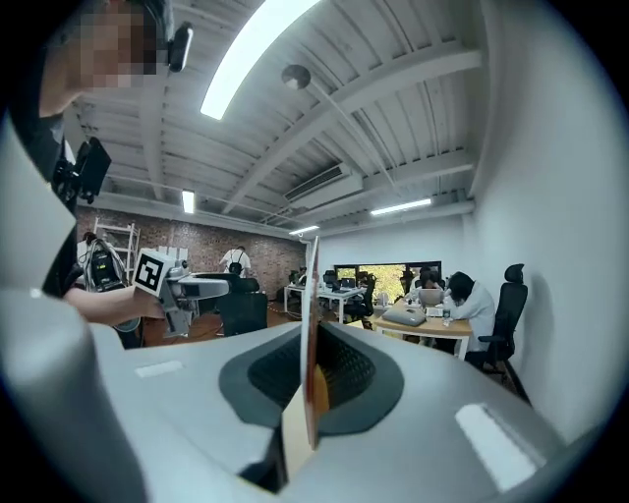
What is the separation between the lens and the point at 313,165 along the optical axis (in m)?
2.302

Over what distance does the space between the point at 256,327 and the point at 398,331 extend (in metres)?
1.266

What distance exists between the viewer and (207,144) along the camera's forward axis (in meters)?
1.600

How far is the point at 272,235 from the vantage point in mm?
4942

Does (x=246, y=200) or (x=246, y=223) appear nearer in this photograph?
(x=246, y=200)

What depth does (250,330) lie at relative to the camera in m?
1.217

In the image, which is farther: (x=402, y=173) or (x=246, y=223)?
(x=246, y=223)

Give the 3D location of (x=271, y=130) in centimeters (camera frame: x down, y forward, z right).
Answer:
(-152.3, 154.5, -58.2)

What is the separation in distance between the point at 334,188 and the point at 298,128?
1.218 metres

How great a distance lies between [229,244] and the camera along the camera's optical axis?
4030 mm

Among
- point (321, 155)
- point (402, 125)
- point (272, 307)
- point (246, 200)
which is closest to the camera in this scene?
point (402, 125)

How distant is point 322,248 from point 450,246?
13.335 ft

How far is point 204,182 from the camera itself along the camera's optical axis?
250.6 centimetres

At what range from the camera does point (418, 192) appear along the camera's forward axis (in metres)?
2.881

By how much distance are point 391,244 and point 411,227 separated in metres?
0.709

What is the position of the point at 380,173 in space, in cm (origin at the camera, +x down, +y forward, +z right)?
(-137.2, 238.0, 113.6)

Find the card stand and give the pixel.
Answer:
[311,294]

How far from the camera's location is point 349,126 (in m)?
1.492
